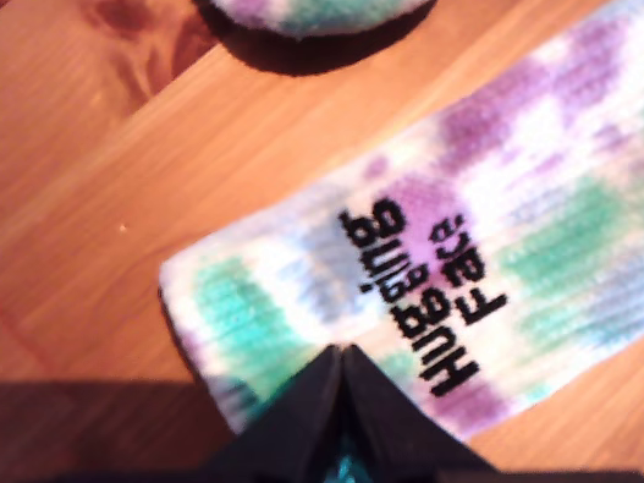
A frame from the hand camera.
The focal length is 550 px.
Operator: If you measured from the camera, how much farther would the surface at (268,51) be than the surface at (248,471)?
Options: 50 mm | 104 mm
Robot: 50 mm
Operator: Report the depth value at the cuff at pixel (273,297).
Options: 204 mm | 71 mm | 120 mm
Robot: 120 mm
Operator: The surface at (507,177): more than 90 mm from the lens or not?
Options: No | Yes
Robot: Yes
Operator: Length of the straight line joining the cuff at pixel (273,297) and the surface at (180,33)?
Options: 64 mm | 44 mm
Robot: 64 mm
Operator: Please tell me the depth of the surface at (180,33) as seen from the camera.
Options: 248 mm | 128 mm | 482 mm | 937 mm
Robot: 128 mm
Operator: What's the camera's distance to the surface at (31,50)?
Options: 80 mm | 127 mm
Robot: 127 mm
